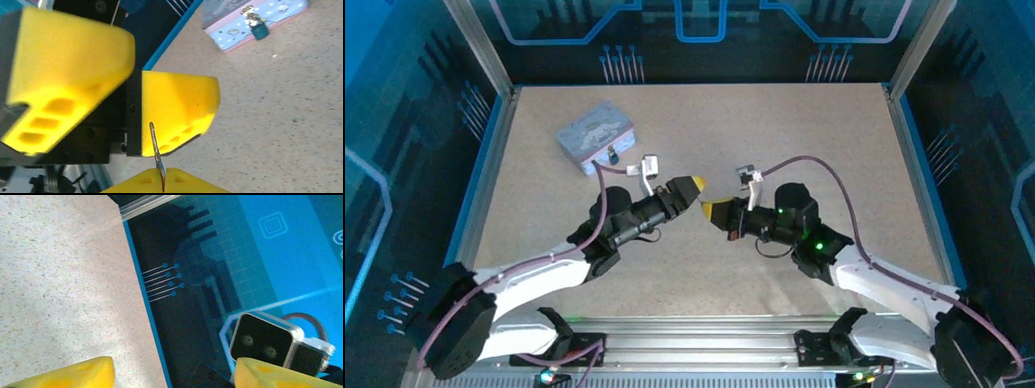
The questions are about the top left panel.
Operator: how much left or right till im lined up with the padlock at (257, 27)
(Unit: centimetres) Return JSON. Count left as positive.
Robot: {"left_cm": -17.3}
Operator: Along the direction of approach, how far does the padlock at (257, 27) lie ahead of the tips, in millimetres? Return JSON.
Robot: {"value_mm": 353}
